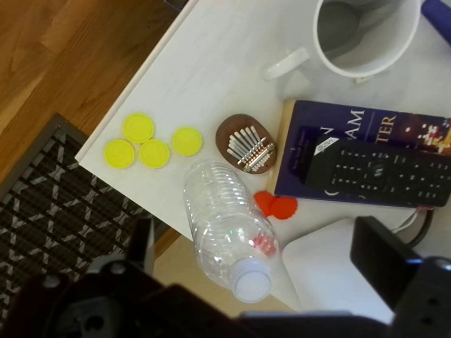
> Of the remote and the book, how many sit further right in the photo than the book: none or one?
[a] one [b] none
a
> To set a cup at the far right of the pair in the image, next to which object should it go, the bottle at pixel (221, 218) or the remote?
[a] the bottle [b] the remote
b
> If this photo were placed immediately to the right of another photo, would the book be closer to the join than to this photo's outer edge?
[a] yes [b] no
b
